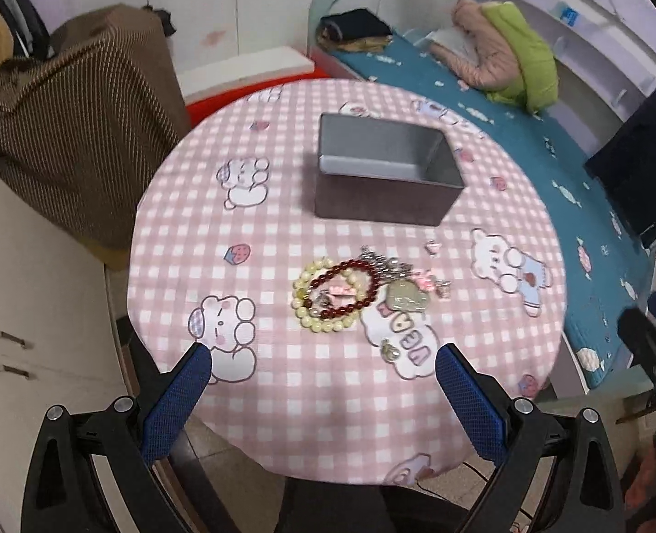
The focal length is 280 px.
The round worktop at (278, 407) sits 20.6 cm from the camera.
The spot at pixel (193, 166) sits 30.7 cm from the camera.
The spot at pixel (333, 281) sits 25.8 cm from the camera.
